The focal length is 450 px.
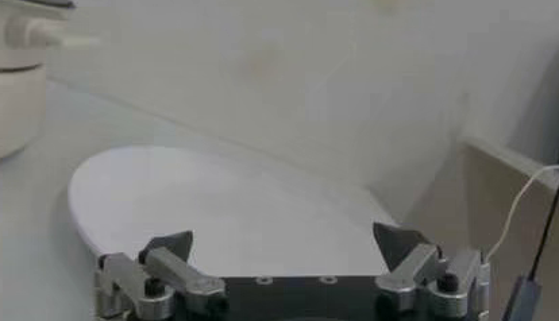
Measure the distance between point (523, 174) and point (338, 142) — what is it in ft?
0.946

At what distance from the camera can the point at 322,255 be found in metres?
0.458

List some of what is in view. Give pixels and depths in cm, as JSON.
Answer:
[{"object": "plate", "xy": [222, 208], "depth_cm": 47.5}]

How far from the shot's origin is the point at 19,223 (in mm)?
329

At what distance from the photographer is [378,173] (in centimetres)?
82.0

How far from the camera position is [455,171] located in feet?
2.773

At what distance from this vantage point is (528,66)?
2.630 ft

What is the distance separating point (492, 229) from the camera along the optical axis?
856 millimetres

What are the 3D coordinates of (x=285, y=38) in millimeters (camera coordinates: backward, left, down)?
(-719, -10, -200)

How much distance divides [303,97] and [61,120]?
1.247 ft

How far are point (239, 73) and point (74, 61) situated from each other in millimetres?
260

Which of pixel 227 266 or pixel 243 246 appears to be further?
pixel 243 246

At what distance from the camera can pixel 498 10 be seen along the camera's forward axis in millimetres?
761

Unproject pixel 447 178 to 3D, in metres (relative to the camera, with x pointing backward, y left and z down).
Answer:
(-0.846, -0.314, 0.033)

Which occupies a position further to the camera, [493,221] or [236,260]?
[493,221]

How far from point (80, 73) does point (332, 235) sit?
0.468 m

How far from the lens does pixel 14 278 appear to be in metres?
0.276
